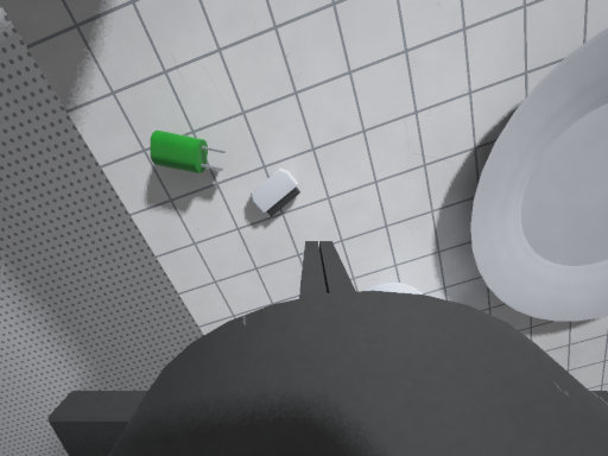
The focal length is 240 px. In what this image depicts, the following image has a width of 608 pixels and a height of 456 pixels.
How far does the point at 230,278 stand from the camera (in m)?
0.220

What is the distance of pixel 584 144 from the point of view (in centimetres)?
18.8

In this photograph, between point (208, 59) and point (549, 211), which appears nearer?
point (208, 59)

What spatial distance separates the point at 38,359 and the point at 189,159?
1751 mm

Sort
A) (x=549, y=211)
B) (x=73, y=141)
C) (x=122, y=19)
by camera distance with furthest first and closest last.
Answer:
(x=73, y=141) → (x=549, y=211) → (x=122, y=19)

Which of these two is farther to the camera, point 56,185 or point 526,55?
point 56,185

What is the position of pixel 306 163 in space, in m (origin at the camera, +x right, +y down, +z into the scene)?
(0.002, -0.052, 0.189)

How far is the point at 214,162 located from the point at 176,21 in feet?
0.298

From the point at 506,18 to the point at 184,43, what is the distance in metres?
0.222

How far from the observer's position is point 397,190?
199 millimetres

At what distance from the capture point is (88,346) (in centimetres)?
115.9

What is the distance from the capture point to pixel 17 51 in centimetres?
76.6

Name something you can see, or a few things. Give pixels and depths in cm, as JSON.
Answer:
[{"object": "plug", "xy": [181, 152], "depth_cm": 16.2}]

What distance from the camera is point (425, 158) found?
0.626 ft

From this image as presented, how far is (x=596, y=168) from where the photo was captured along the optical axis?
0.194 m

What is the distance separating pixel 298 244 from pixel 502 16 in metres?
0.219

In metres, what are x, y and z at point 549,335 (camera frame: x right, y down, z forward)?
(0.268, 0.117, 0.257)

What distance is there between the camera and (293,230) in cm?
20.7
